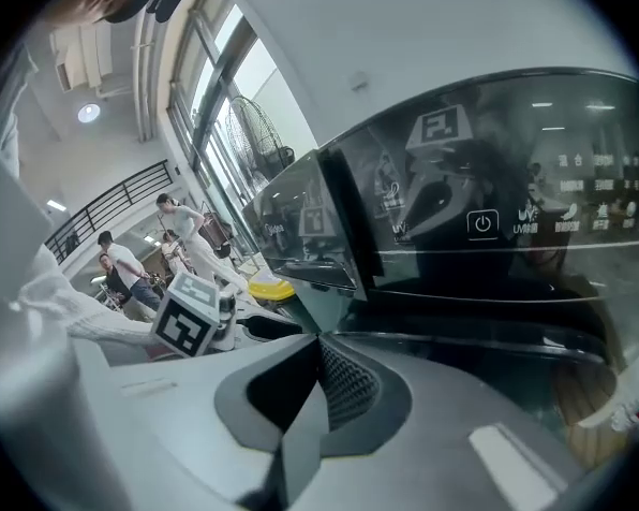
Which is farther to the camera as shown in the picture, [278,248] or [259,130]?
[259,130]

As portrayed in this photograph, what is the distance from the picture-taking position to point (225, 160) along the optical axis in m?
2.077

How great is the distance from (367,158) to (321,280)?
13.8cm

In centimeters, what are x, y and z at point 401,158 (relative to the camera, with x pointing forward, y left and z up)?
(7.9, -4.7, 5.6)

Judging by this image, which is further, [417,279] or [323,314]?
[323,314]

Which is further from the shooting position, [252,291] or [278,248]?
[252,291]

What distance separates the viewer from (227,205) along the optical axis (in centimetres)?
280.2

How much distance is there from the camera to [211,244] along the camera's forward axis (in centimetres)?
321.3

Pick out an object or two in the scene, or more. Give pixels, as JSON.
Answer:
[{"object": "shiny control panel", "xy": [513, 235]}]

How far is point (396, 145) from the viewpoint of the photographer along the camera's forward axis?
0.077m

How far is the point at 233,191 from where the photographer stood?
246.6 centimetres

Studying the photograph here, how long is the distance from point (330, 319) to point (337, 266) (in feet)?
0.543

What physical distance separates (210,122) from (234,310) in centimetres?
298.2

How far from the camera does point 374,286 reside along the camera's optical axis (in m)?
0.151

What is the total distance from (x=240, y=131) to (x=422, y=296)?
1008 mm

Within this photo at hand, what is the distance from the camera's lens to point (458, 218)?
7.6 cm

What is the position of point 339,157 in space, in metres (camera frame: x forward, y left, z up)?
(0.105, -0.014, 0.070)

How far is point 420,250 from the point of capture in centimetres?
10.3
